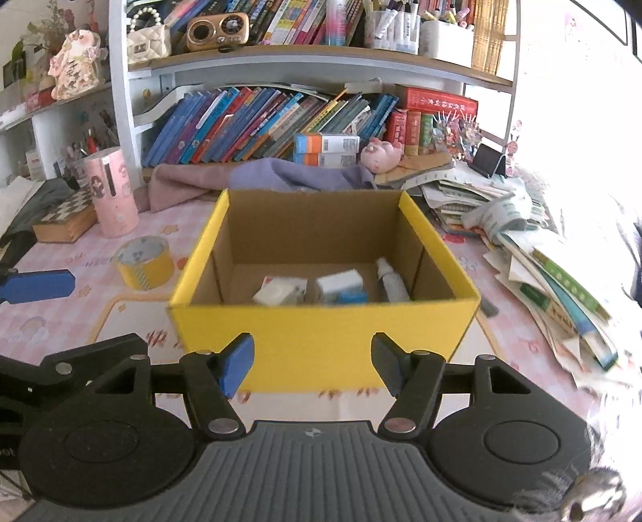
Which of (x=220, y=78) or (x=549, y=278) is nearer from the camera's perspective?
(x=549, y=278)

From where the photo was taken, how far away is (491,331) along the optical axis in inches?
13.39

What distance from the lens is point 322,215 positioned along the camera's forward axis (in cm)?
39.8

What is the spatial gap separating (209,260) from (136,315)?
15.5cm

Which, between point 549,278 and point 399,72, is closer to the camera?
point 549,278

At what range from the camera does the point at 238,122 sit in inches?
26.22

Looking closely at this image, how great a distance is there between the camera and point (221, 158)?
721 millimetres

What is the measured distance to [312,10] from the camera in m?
0.500

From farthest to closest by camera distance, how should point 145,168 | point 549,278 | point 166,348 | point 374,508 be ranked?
point 145,168, point 549,278, point 166,348, point 374,508

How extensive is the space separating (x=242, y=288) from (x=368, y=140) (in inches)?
19.39

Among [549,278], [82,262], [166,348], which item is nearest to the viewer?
[166,348]

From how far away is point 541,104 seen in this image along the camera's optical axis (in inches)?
30.09

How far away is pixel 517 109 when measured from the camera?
1.753 feet

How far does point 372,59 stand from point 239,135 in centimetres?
38.3

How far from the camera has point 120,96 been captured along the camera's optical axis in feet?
1.686

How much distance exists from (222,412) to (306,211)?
0.350 meters

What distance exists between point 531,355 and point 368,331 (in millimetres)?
267

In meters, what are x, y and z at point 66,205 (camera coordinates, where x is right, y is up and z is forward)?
(-0.588, 0.148, 0.529)

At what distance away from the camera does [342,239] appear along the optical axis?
422mm

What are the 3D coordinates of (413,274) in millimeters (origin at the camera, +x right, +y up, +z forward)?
(125, -8, 354)

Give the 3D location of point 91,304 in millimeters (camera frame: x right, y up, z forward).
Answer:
(-325, -55, 355)

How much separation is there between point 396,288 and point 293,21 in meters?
0.629

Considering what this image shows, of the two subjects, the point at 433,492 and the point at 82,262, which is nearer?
the point at 433,492
